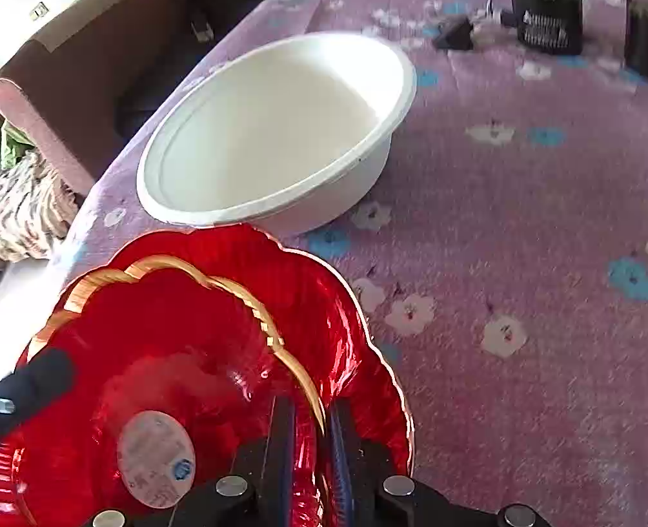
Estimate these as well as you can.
Question: What is the depth value of the spot at pixel x=71, y=499?
Answer: 12.7cm

Question: The spot at pixel x=639, y=286 nearer to the lens than the larger plate at x=374, y=376? If something is missing from the image, reply "N/A".
Answer: No

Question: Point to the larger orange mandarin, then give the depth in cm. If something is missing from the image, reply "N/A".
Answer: N/A

Question: Find a purple flowered cloth. Give the pixel, then the depth in cm. If something is missing from the image, reply "N/A".
Answer: x=568, y=343, 13.1cm

Question: From the camera's point of view, is the large white bowl at x=277, y=130 more than 13cm away? If something is missing from the image, reply "N/A".
Answer: Yes

